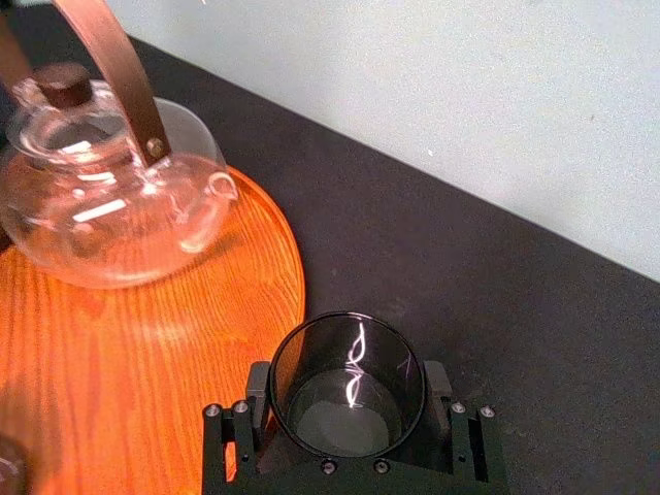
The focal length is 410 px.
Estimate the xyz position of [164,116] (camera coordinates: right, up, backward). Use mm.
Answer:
(-109, 89, -261)

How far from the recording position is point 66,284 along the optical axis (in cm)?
27.7

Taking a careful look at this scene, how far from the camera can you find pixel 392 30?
0.985 feet

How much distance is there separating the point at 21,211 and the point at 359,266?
21.2 cm

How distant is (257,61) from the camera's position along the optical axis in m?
0.421

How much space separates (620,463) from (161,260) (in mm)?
277

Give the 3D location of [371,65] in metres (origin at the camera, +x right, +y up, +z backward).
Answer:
(0.032, 0.155, -0.332)

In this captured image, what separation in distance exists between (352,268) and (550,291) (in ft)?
0.447

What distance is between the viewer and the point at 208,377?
232mm

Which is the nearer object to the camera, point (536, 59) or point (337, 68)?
point (536, 59)

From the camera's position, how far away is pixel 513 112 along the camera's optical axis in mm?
280

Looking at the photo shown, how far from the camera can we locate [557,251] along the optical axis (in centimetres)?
30.0

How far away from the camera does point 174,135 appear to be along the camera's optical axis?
0.806 ft

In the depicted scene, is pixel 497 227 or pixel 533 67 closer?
pixel 533 67

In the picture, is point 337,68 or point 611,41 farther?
point 337,68

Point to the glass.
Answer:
[347, 413]

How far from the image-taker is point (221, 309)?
0.262m

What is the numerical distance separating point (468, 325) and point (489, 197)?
12.7 centimetres
